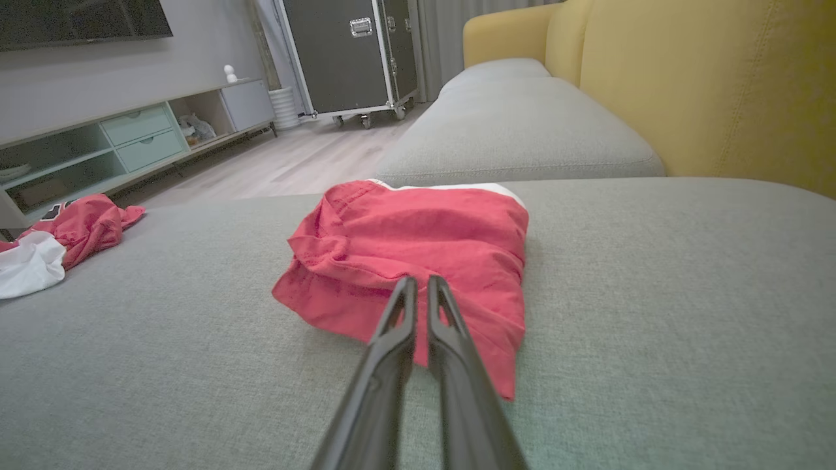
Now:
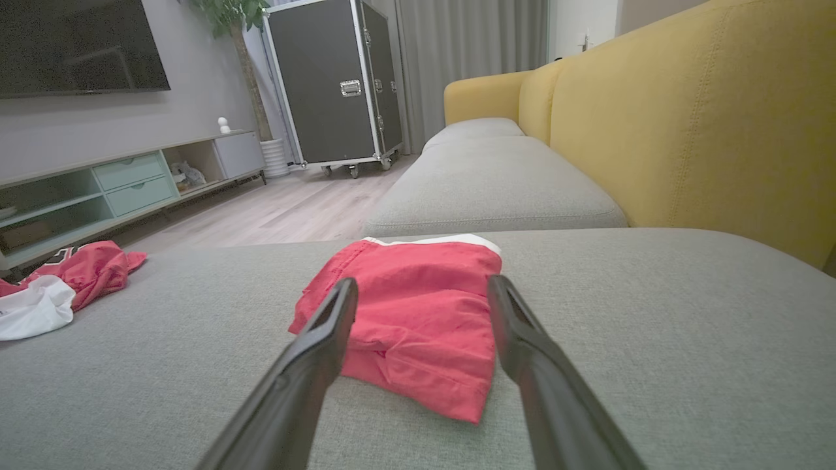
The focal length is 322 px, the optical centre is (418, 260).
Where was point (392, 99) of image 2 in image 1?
[406, 40]
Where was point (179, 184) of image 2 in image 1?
[188, 138]
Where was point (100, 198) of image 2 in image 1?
[111, 154]
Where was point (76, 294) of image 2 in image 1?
[67, 250]
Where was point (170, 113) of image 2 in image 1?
[174, 62]
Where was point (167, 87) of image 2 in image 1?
[169, 33]
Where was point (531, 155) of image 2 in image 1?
[559, 97]
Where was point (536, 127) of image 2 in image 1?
[564, 67]
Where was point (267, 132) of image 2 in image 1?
[275, 80]
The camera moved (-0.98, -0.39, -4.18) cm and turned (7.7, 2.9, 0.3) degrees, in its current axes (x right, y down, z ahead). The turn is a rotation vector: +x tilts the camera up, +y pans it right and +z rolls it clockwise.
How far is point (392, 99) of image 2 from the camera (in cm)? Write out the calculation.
Match in image 1: (406, 40)
Lens distortion: small
Without the rotation = (406, 40) rotated by (-7.7, -2.9, -0.3) degrees = (390, 98)
Disparity in x = 390 - 392 = -2 px, too small to triangulate
Estimated depth: about 308.4 cm
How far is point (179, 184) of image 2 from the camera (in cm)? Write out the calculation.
Match in image 1: (188, 138)
Lens distortion: small
Without the rotation = (188, 138) rotated by (-7.7, -2.9, -0.3) degrees = (172, 183)
Disparity in x = 172 - 179 = -7 px, too small to triangulate
Estimated depth: about 231.0 cm
